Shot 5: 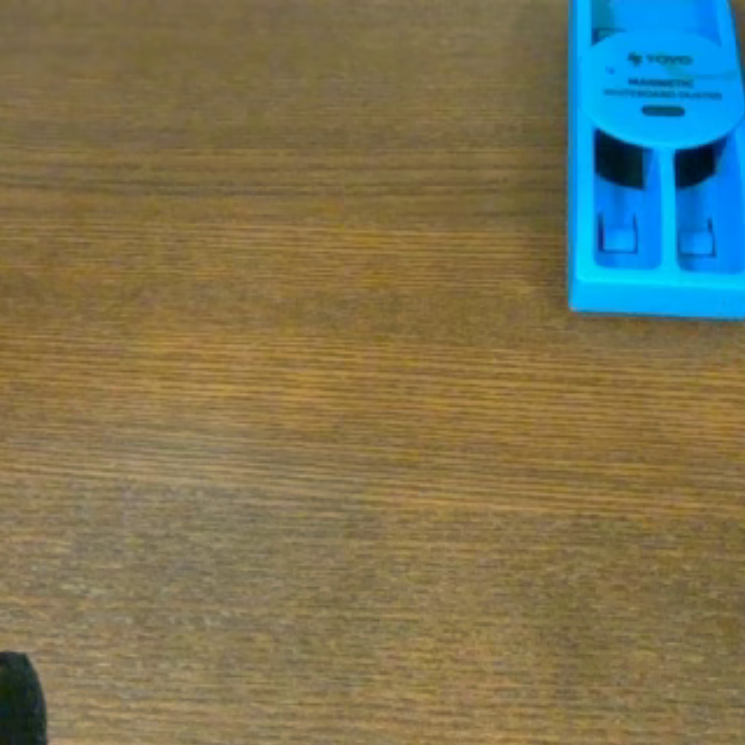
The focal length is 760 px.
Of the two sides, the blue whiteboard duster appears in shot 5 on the right.
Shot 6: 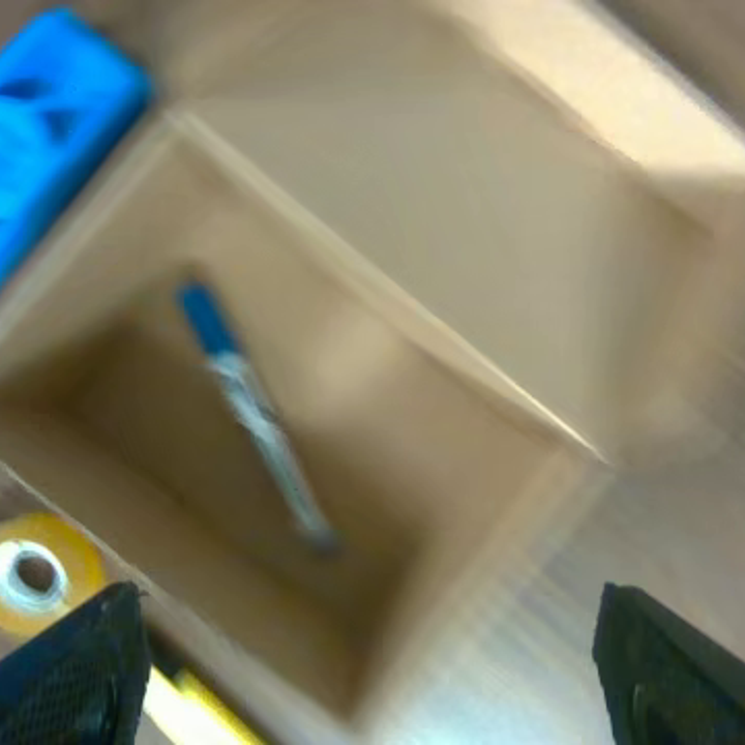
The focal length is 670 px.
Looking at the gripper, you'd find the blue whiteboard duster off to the left in this shot.
